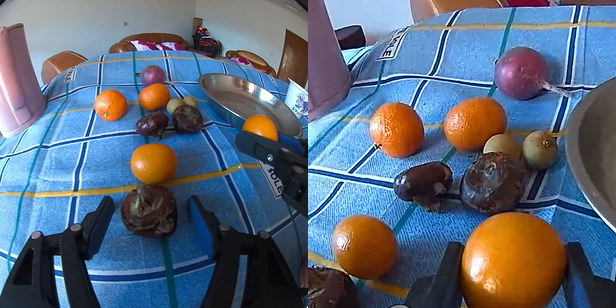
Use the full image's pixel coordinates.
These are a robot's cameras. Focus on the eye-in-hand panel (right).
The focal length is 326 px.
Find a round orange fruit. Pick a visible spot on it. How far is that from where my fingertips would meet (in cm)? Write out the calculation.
Where the fingertips would meet: pixel (513, 257), depth: about 12.9 cm
Round orange fruit: pixel (512, 269), depth: about 9.5 cm
Ahead = object depth - fingertip depth = 9.5 - 12.9 = -3.4 cm
Right of the fingertips: about -0.1 cm
Down from the fingertips: about -0.6 cm
Straight-line distance = sqrt(ahead^2 + right^2 + down^2) = sqrt((-3.4)^2 + (-0.1)^2 + (-0.6)^2) = 3.5 cm
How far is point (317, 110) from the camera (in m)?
0.36
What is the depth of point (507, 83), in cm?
29.4
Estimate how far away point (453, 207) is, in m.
0.21
